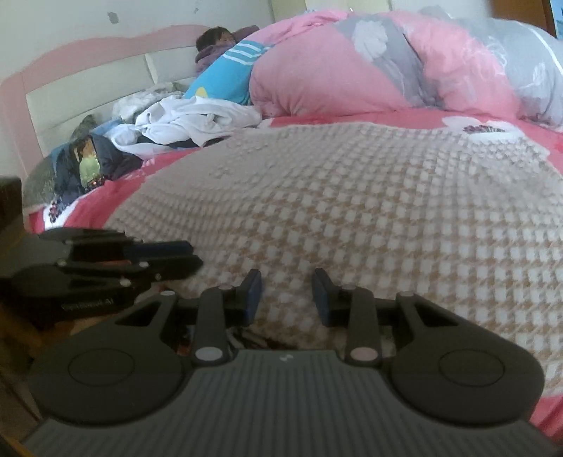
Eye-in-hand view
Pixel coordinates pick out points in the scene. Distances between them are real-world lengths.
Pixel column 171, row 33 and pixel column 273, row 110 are 109cm apart.
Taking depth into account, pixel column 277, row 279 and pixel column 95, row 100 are 120cm apart.
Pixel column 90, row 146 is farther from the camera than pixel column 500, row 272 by 41cm.
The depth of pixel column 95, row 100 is 83cm.
